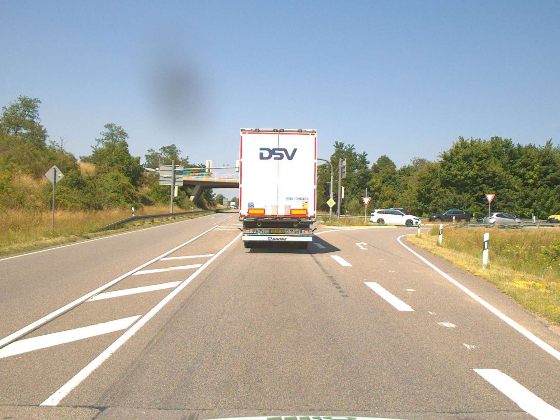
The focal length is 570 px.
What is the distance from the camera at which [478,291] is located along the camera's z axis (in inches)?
426

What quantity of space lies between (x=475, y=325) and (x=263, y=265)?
7866mm

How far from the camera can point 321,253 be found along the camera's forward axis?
62.6 feet

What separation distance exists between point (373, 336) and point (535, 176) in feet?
227

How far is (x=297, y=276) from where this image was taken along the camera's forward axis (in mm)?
12521

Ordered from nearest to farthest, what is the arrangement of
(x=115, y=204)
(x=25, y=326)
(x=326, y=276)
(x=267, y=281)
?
(x=25, y=326), (x=267, y=281), (x=326, y=276), (x=115, y=204)

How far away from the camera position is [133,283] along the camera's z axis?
36.1 ft

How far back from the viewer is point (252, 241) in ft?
68.9

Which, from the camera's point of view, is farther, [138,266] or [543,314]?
[138,266]

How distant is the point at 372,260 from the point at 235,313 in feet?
30.1

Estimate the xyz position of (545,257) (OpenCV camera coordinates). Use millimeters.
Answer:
(8375, 1424, 17778)

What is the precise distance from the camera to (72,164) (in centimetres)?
5244

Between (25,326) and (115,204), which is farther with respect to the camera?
(115,204)

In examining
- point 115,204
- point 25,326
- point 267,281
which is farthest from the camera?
point 115,204

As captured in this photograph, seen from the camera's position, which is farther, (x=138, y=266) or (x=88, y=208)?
(x=88, y=208)

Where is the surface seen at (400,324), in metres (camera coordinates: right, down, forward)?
(1.60, 1.46, 7.50)

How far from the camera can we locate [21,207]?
33313 mm

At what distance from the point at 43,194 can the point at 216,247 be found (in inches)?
964

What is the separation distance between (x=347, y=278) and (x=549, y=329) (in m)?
5.29

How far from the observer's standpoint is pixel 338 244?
24.2 meters

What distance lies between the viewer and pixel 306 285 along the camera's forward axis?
11.2 metres

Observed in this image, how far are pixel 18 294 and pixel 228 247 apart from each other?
37.7 ft

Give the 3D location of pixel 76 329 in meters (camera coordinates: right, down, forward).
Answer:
(-2.51, 1.40, 6.98)
